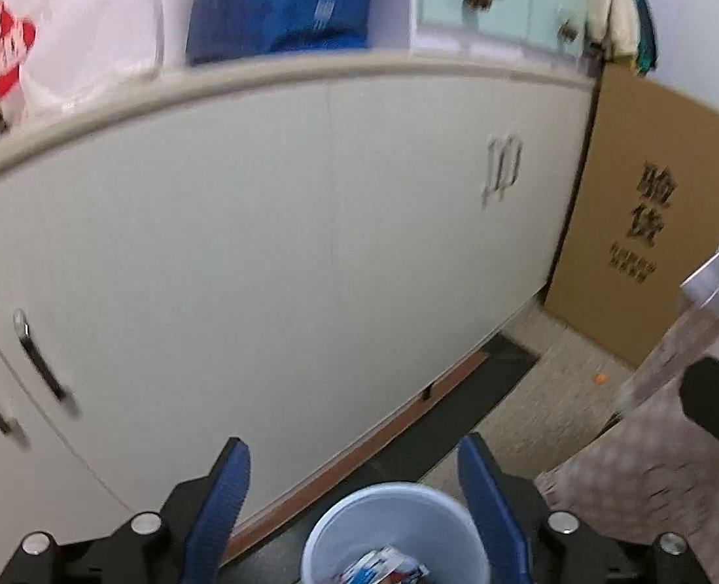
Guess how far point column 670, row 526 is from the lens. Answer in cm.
22.6 cm

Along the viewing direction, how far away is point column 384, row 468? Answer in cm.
81.8 cm

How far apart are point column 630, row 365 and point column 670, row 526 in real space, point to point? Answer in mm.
1020 mm

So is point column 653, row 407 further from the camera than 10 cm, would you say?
yep

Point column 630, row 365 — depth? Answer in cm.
105.7 cm

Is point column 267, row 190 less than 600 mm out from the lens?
yep

